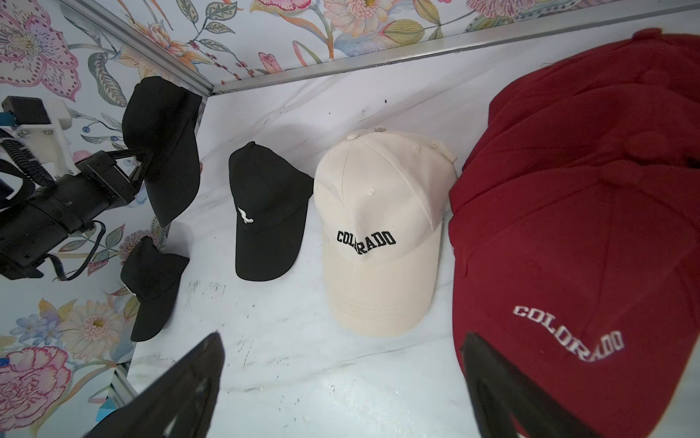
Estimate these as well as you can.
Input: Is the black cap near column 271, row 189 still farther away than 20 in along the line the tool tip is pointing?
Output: nope
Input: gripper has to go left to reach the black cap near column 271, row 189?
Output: yep
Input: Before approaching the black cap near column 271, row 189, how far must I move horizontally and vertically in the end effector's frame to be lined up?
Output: left: 4.4 in / down: 2.1 in
